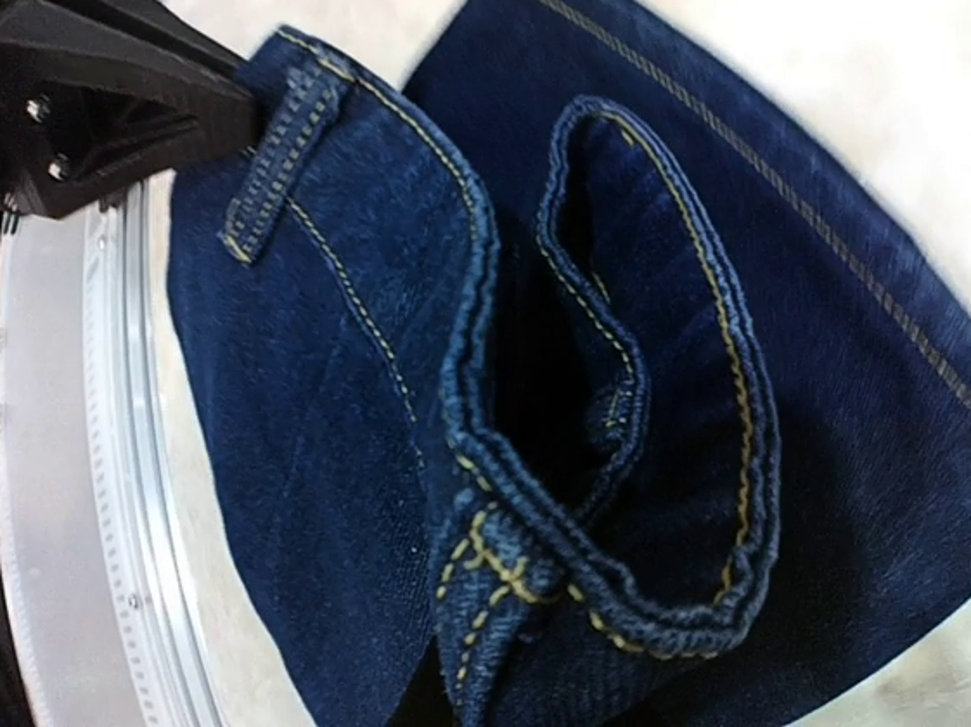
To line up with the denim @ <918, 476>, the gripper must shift right.
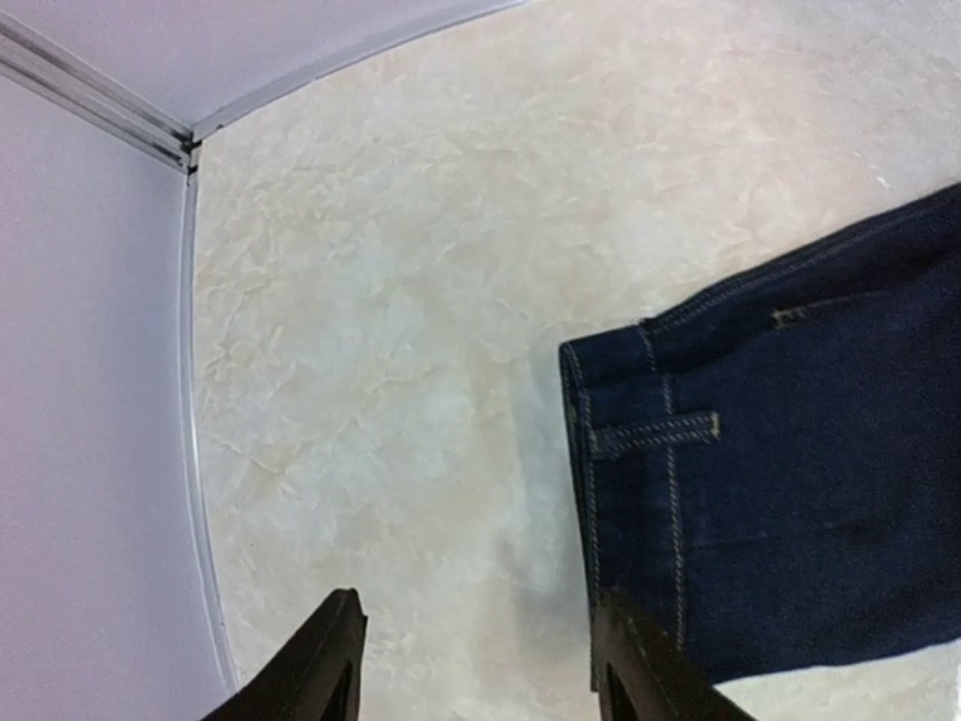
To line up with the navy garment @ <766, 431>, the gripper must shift right.
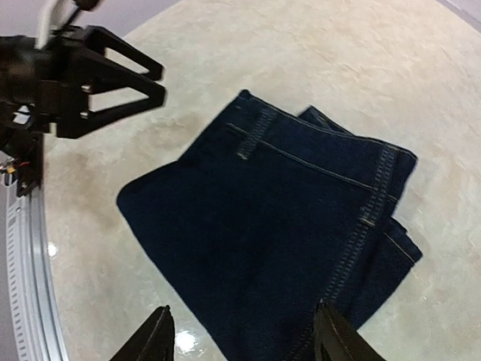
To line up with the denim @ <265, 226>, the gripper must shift right.
